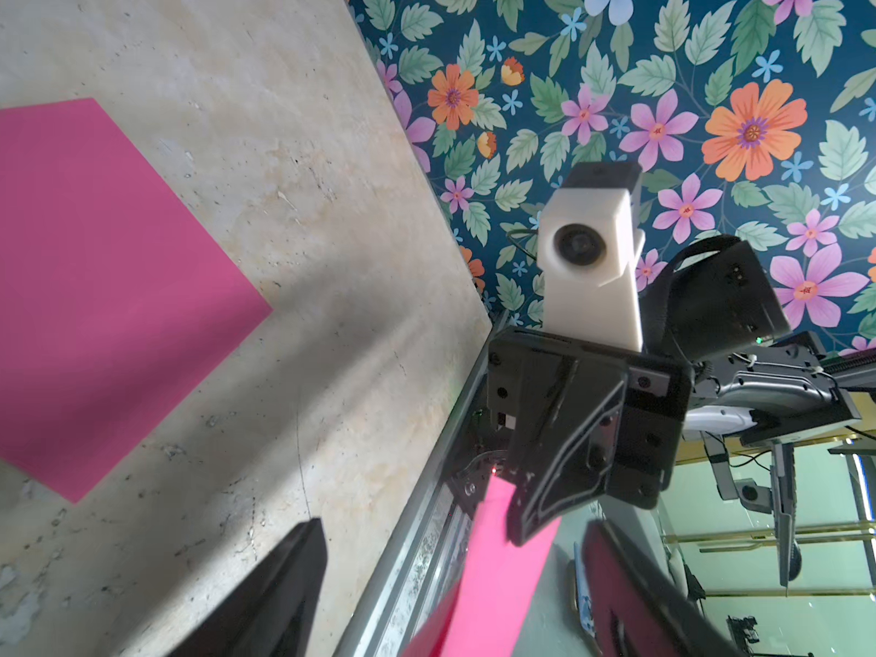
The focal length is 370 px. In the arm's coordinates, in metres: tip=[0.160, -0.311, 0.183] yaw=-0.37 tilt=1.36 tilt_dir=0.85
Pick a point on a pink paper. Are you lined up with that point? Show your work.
Pink paper: at (104, 304)
Going straight down, the gripper lands at: (143, 590)
Offset right in the picture ≈ -0.074 m
Offset up in the picture ≈ 0.108 m
Picture right, in the arm's axes = (cos(yaw), sin(yaw)) = (cos(-0.37), sin(-0.37)) = (0.932, -0.362)
Picture up, in the arm's axes = (-sin(yaw), cos(yaw)) = (0.362, 0.932)
Move = offset right · picture right + offset up · picture up = -0.074 · (0.932, -0.362) + 0.108 · (0.362, 0.932) = (-0.030, 0.127) m
Goal = tip + move = (0.160, -0.311) + (-0.030, 0.127) = (0.130, -0.184) m
Length of the move = √((-0.030)² + 0.127²) = 0.130 m
Lined up (within 0.02 m)? 0.130 ≥ 0.02, so no
